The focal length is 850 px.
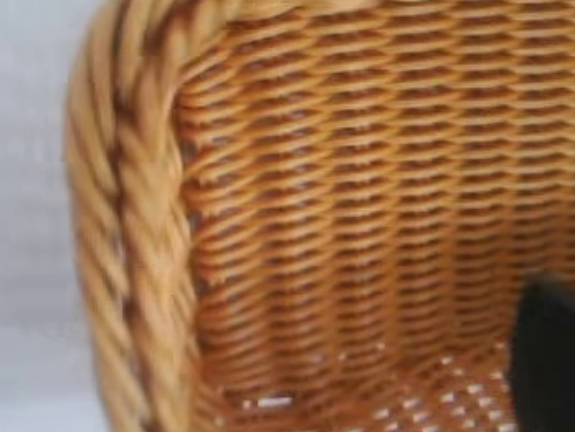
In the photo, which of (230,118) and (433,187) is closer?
(230,118)

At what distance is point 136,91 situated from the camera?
0.519ft

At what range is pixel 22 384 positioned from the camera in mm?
252

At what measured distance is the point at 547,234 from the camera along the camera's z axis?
282 mm

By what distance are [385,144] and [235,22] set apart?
6.1 centimetres

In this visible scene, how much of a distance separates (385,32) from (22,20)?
9.8cm

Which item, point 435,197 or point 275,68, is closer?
point 275,68

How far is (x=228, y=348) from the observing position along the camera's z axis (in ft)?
0.837

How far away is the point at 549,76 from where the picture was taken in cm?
26.0

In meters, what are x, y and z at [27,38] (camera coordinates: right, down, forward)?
(-0.068, -0.046, 0.218)

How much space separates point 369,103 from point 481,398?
10.5 cm

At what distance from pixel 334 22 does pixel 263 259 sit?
7.0 cm

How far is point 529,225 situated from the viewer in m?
0.278

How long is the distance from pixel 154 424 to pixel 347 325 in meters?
0.098

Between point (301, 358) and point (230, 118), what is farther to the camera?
point (301, 358)

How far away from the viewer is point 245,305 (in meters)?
0.250

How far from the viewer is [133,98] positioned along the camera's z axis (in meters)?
0.158

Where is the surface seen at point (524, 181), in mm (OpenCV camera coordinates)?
(73, -11, 271)

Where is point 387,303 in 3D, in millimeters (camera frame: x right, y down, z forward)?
(31, 27, 271)

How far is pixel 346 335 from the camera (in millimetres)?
269
